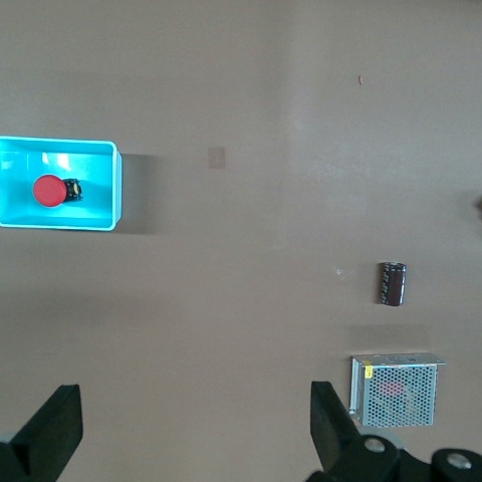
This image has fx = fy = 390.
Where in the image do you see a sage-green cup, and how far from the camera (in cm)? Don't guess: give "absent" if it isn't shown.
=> absent
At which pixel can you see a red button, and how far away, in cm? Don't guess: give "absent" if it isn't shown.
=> (47, 190), 46 cm
